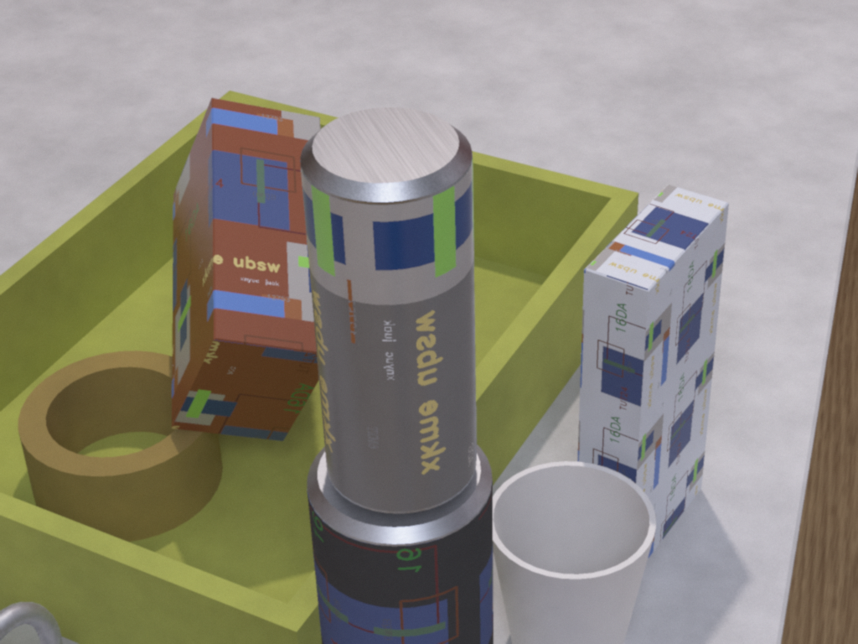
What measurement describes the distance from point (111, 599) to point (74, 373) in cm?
17.3

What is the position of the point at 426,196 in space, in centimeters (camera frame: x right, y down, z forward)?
(-0.1, -3.7, 49.2)

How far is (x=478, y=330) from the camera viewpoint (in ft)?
3.378

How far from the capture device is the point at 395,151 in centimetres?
50.5

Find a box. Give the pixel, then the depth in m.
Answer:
(653, 349), 0.777 m

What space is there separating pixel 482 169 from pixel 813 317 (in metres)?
0.227

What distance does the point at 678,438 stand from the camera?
851 mm

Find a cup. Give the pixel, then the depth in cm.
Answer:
[571,539], 83.0 cm

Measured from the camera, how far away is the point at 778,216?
1127 millimetres

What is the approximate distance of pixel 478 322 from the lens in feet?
3.401

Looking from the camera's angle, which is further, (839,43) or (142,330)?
(839,43)

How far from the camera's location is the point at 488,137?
1220 mm

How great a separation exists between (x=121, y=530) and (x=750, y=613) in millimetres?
331

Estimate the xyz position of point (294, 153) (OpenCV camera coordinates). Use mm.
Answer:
(-73, -91, 899)

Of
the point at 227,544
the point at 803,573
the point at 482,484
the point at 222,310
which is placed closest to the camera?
the point at 482,484

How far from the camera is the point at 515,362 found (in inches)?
35.47

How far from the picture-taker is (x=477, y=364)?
1003mm

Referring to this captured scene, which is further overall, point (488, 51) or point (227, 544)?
point (488, 51)

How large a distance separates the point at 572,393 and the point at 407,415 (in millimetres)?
453
